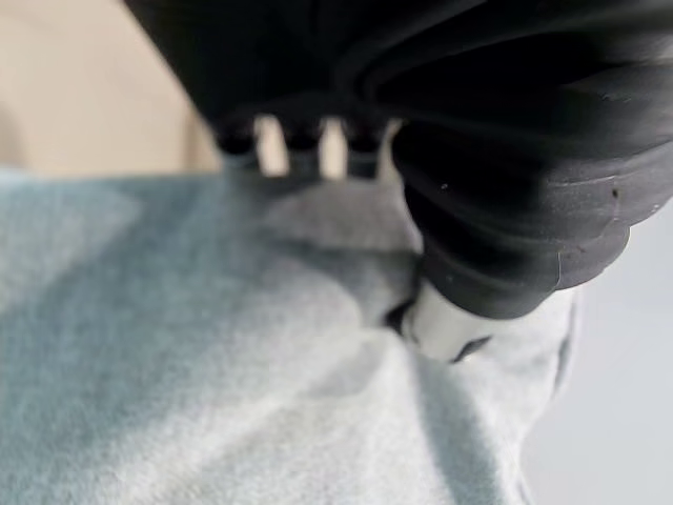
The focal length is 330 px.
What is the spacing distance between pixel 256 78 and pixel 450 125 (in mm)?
47

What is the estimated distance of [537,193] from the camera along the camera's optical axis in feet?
0.21

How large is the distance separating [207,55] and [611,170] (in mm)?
86

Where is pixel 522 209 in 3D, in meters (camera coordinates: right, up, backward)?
(0.035, 0.012, -0.065)

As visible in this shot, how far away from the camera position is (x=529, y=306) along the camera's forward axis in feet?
0.27

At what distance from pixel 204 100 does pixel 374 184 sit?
5.3 cm

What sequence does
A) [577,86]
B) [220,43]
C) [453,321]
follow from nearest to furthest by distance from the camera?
[577,86] < [220,43] < [453,321]

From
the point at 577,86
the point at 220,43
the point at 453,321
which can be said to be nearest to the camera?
the point at 577,86

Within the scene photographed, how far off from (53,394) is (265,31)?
0.324ft

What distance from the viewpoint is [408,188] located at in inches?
3.42

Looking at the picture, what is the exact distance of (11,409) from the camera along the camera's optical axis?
0.08 m

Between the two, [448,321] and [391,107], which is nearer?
[391,107]

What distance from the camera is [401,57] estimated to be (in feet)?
0.20

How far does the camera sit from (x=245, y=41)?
0.225 feet

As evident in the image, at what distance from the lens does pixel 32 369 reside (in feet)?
0.28

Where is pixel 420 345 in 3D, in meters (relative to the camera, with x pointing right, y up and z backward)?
(0.025, -0.024, -0.108)

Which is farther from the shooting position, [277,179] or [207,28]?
[277,179]

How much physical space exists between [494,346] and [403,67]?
0.09 meters

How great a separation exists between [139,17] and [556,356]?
0.496 feet

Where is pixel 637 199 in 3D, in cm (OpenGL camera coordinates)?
(6.0, 1.5, -6.7)

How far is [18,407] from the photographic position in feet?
0.26

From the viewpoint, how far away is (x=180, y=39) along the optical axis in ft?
0.23

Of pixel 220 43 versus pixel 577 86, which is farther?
pixel 220 43
